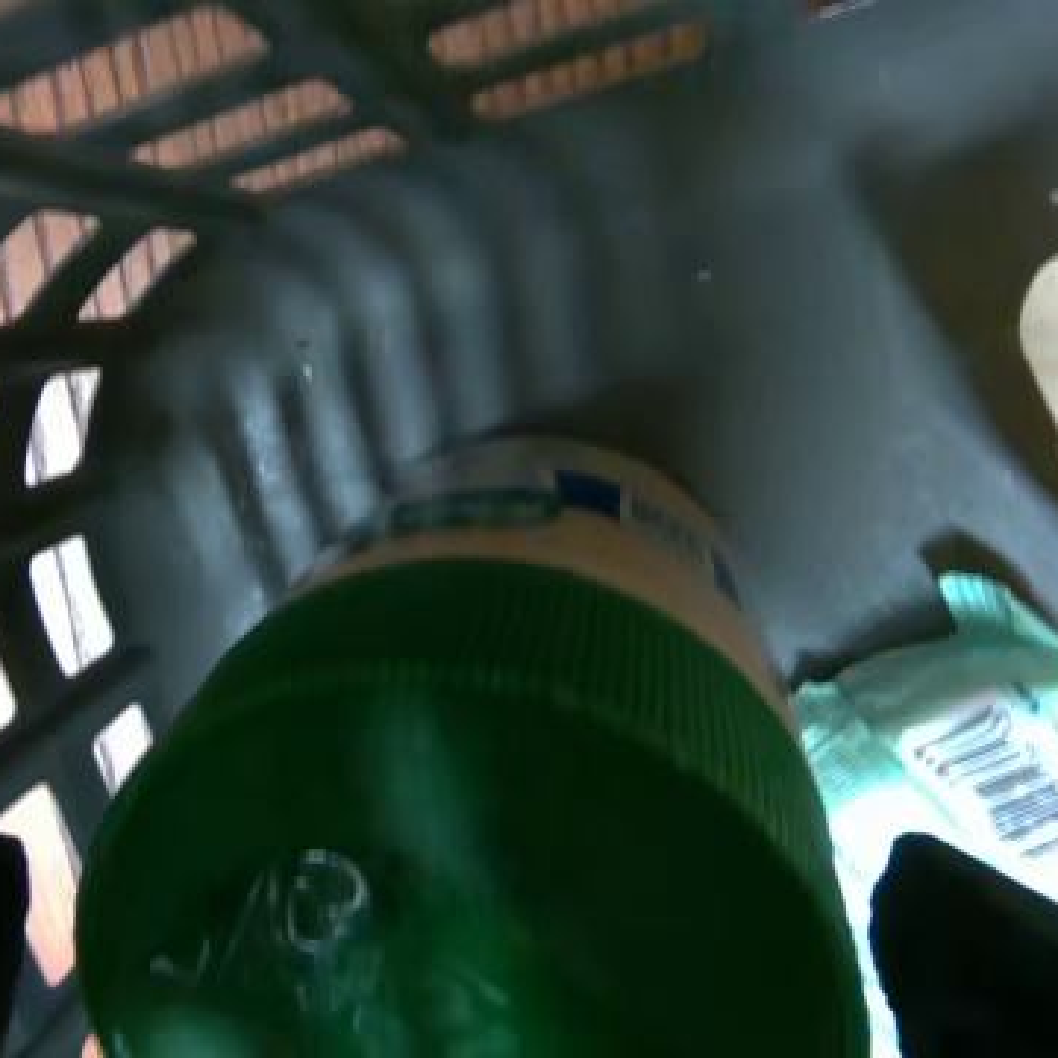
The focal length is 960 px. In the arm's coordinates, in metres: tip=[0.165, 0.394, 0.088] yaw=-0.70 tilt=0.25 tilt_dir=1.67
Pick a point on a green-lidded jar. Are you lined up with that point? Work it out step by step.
Green-lidded jar: pixel (462, 847)
Going straight down, the gripper lands at: (426, 869)
Gap right in the picture ~ 0.006 m
Gap up in the picture ~ 0.016 m
Picture right, in the arm's axes = (cos(yaw), sin(yaw)) = (cos(-0.70), sin(-0.70)) = (0.765, -0.644)
Picture up, in the arm's axes = (-sin(yaw), cos(yaw)) = (0.644, 0.765)
Move = gap right * picture right + gap up * picture up = 0.006 * (0.765, -0.644) + 0.016 * (0.644, 0.765) = (0.015, 0.008) m
Target = tip + move = (0.165, 0.394) + (0.015, 0.008) = (0.180, 0.402) m
Distance to move = sqrt(0.015**2 + 0.008**2) = 0.017 m
Lined up (within 0.02 m)? 0.017 < 0.02, so yes
